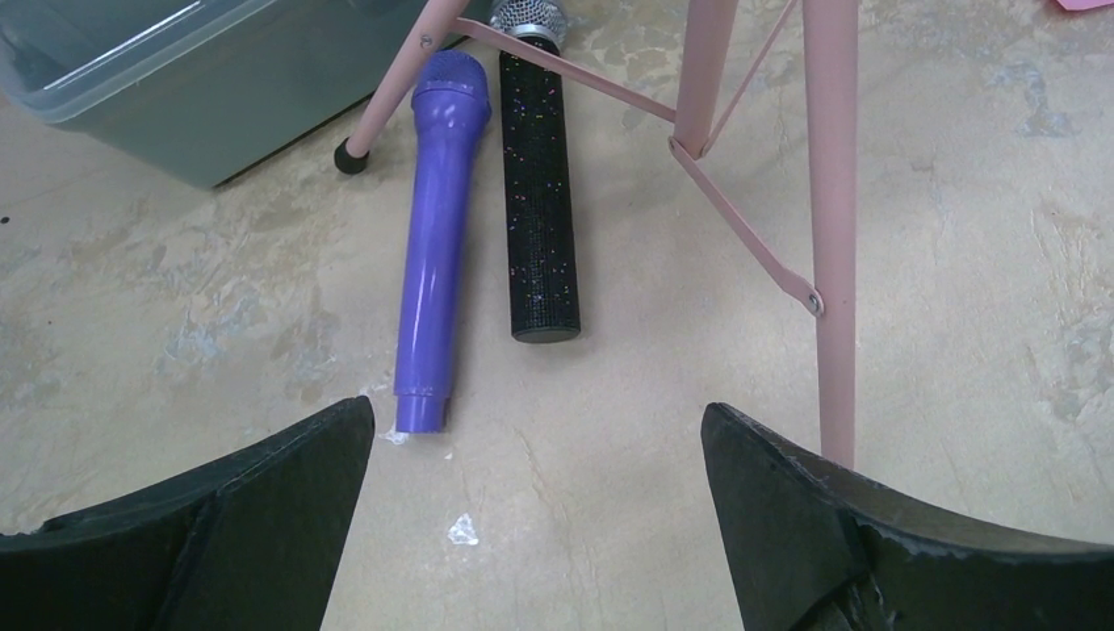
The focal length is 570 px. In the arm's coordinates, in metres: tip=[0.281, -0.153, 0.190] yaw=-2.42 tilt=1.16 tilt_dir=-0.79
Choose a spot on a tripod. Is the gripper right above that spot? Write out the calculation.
Tripod: at (834, 199)
Going straight down, the gripper lands at: (592, 461)
Offset right in the picture ≈ 0.090 m
Offset up in the picture ≈ 0.069 m
Picture right, in the arm's axes = (cos(yaw), sin(yaw)) = (cos(-2.42), sin(-2.42)) = (-0.751, -0.661)
Picture up, in the arm's axes = (-sin(yaw), cos(yaw)) = (0.661, -0.751)
Move = offset right × picture right + offset up × picture up = 0.090 × (-0.751, -0.661) + 0.069 × (0.661, -0.751) = (-0.022, -0.111) m
Goal = tip + move = (0.281, -0.153) + (-0.022, -0.111) = (0.259, -0.264) m
Length of the move = √((-0.022)² + (-0.111)²) = 0.113 m
Lined up (within 0.02 m)? 0.113 ≥ 0.02, so no
